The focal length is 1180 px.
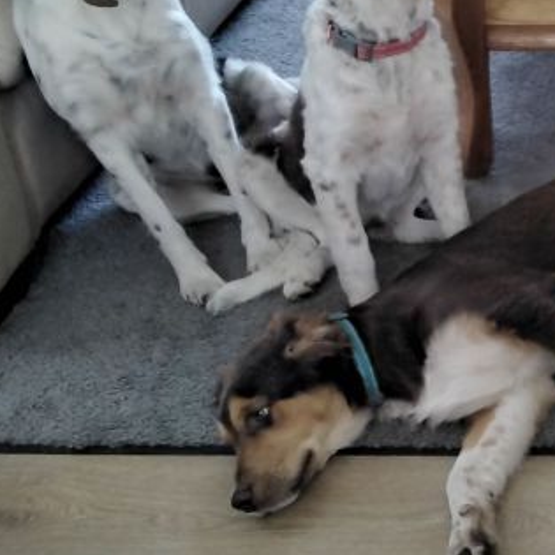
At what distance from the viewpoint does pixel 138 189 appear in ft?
6.93

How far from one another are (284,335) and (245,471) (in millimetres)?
191

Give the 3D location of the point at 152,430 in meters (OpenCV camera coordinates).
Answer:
(-0.18, 0.22, 1.77)

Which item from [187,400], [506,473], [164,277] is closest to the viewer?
[506,473]

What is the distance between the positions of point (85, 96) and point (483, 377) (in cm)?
87

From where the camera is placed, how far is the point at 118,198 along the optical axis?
2302mm

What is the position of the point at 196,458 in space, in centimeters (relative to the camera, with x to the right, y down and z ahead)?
(-11, 26, 171)

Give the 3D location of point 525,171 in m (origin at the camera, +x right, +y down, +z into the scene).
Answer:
(0.48, -0.20, 2.24)

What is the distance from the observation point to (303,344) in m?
1.57

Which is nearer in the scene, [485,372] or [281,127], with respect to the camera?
[485,372]

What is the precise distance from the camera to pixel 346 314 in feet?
5.41

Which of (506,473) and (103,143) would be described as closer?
(506,473)

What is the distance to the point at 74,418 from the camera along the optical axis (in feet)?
6.00

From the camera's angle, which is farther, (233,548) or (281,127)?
(281,127)

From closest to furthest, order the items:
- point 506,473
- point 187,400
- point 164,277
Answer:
point 506,473
point 187,400
point 164,277

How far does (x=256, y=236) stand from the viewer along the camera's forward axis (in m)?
2.15

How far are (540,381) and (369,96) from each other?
1.74ft

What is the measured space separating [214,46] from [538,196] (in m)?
1.41

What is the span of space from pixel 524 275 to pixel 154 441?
59cm

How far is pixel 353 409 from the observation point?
5.25 ft

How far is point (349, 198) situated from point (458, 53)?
406mm

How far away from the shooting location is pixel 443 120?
1893mm

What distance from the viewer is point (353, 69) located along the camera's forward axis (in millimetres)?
1846
